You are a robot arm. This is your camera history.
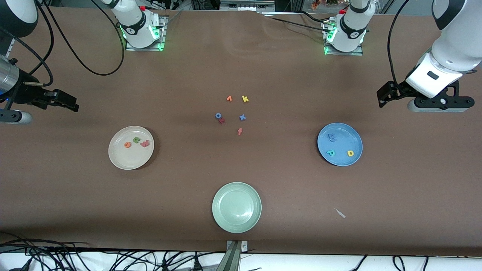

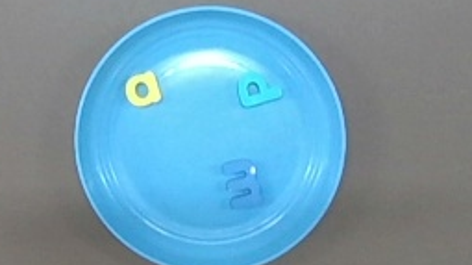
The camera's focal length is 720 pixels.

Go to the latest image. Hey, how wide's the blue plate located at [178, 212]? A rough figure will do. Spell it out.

Twenty centimetres

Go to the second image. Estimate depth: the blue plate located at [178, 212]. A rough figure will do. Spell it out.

Fifty-five centimetres

